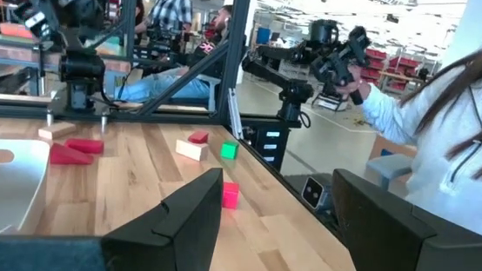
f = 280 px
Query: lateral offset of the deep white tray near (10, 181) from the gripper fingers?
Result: Left by 329 millimetres
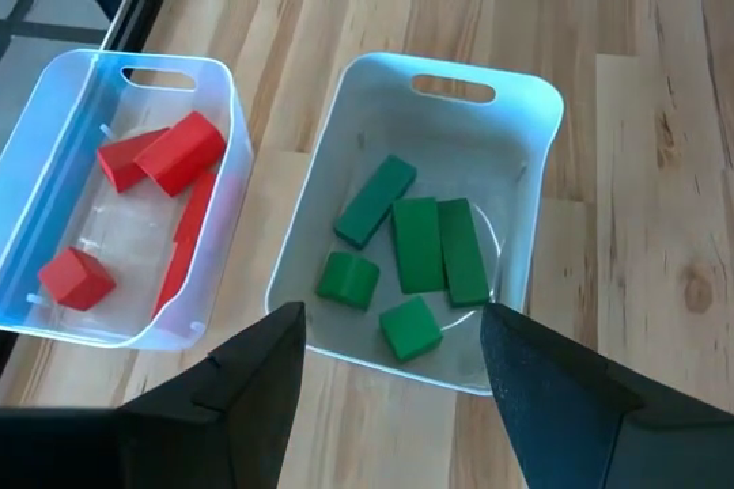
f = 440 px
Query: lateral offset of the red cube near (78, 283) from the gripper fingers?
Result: Left by 202 millimetres
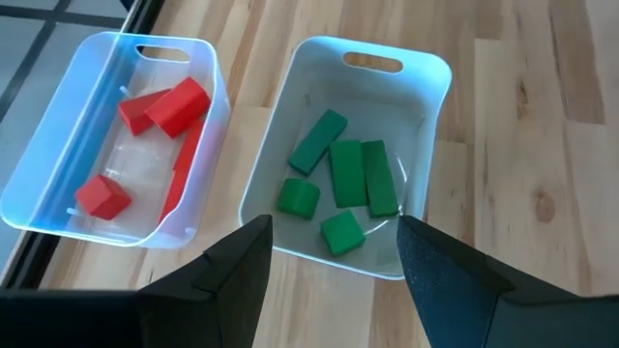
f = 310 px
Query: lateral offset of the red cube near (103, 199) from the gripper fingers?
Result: Left by 207 millimetres
